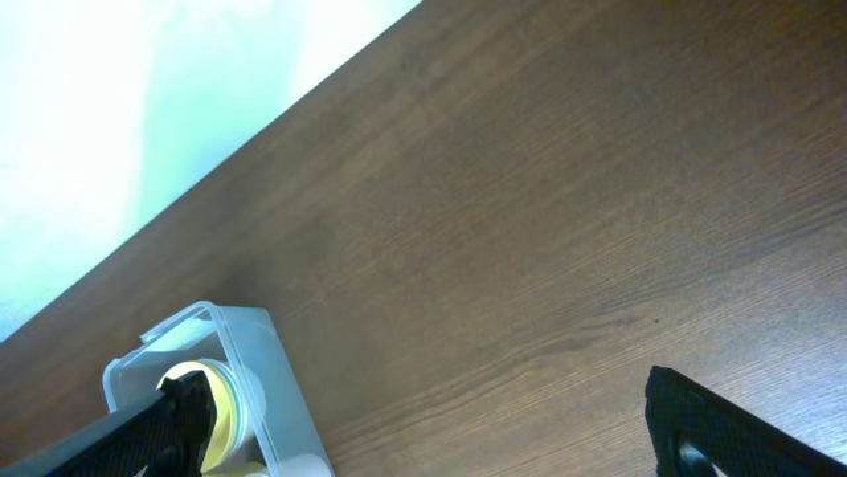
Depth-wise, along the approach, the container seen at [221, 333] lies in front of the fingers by 29 centimetres.
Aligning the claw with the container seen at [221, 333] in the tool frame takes 21 centimetres to the left and 20 centimetres down.
